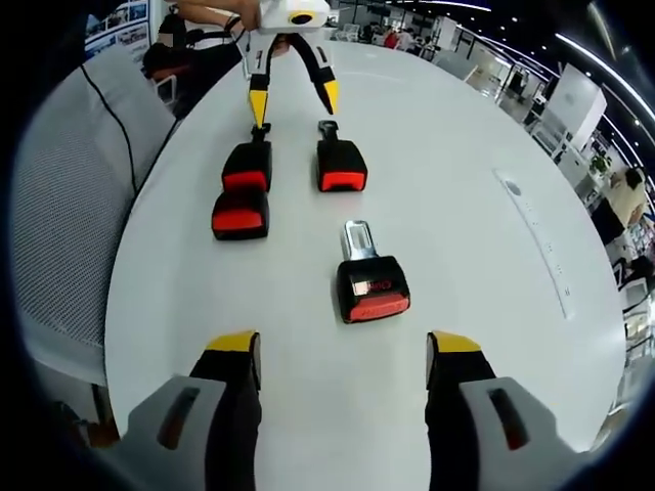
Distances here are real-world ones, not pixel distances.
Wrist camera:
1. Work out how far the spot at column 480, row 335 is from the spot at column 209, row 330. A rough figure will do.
approx. 0.24 meters
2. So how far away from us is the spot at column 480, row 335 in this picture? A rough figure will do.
approx. 0.16 meters
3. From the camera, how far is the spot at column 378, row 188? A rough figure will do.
approx. 0.25 meters
